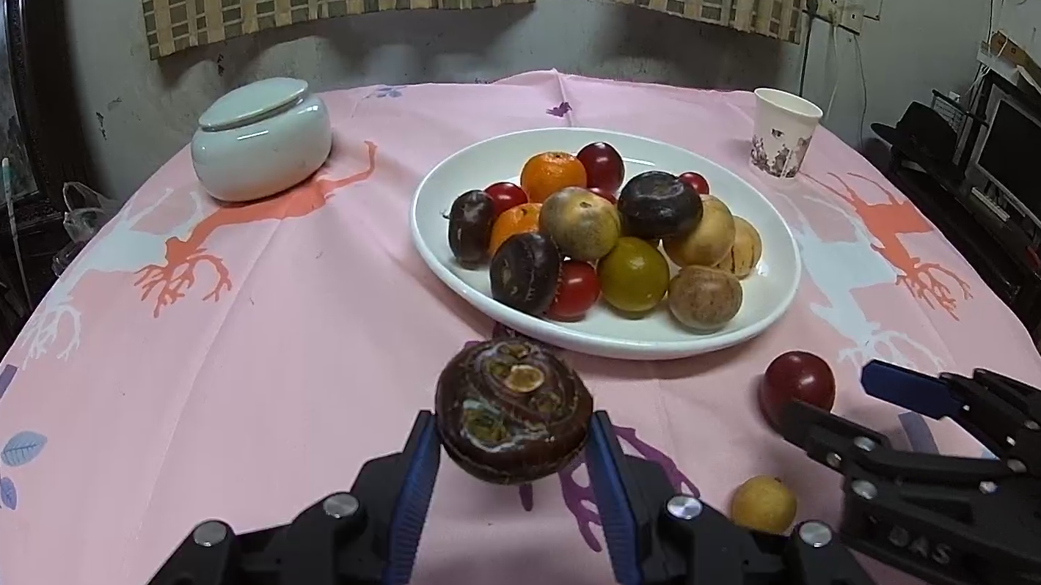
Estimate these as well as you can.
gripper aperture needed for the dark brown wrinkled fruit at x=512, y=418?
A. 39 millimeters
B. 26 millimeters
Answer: A. 39 millimeters
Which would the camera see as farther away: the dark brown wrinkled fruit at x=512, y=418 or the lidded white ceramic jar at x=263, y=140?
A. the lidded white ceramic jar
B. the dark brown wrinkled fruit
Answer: A. the lidded white ceramic jar
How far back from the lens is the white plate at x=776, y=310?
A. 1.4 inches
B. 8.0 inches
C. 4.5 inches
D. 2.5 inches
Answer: B. 8.0 inches
